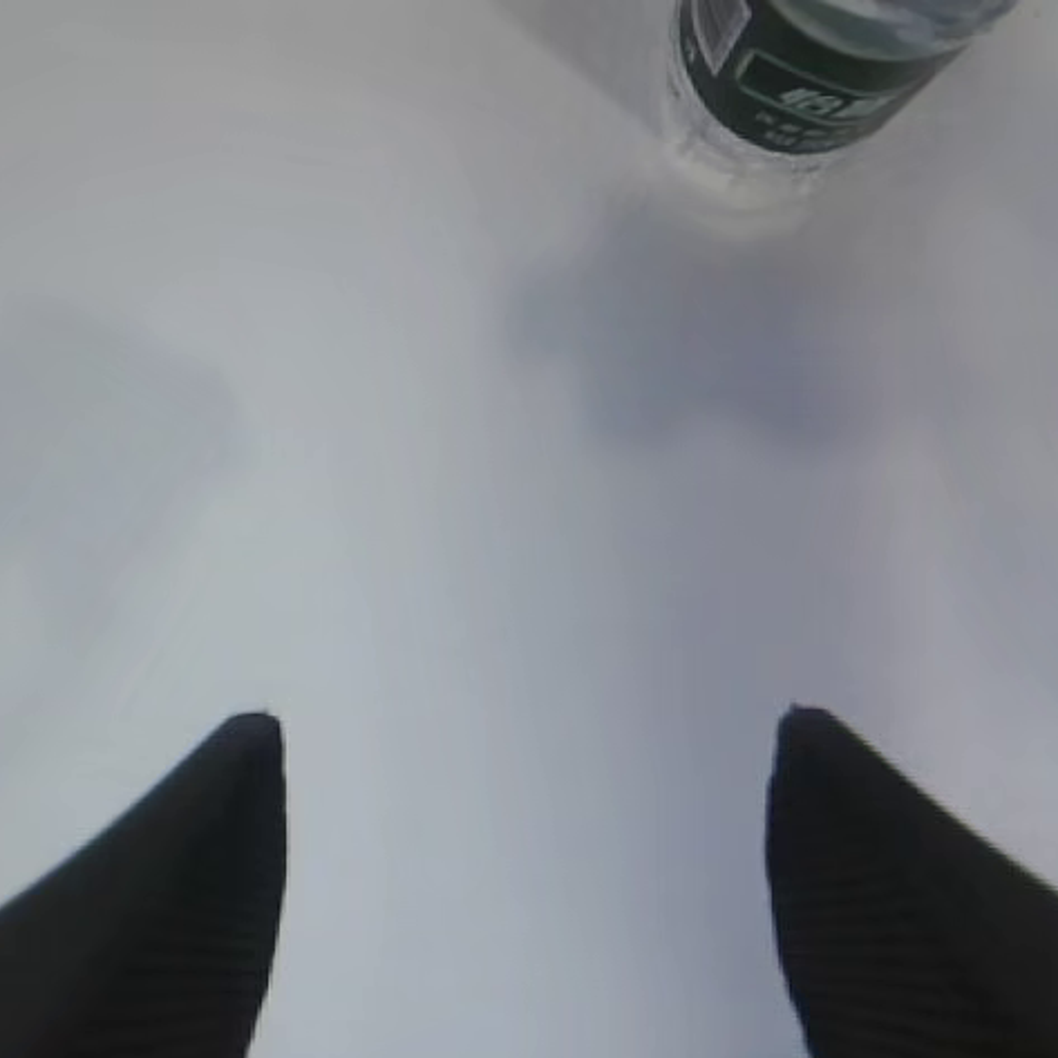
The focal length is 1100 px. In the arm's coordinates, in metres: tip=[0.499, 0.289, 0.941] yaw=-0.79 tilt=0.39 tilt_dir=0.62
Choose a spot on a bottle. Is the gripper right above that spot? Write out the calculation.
Bottle: pixel (781, 83)
Where the gripper would land: (477, 639)
Offset right in the image ≈ 0.057 m
Offset up in the image ≈ 0.116 m
Image right, in the arm's axes = (cos(yaw), sin(yaw)) = (cos(-0.79), sin(-0.79)) = (0.704, -0.710)
Image up, in the arm's axes = (-sin(yaw), cos(yaw)) = (0.710, 0.704)
Move = offset right * image right + offset up * image up = 0.057 * (0.704, -0.710) + 0.116 * (0.710, 0.704) = (0.122, 0.041) m
Target = tip + move = (0.499, 0.289) + (0.122, 0.041) = (0.621, 0.330) m
Distance to move = sqrt(0.122^2 + 0.041^2) = 0.129 m
Lined up (within 0.02 m)? 0.129 >= 0.02, so no
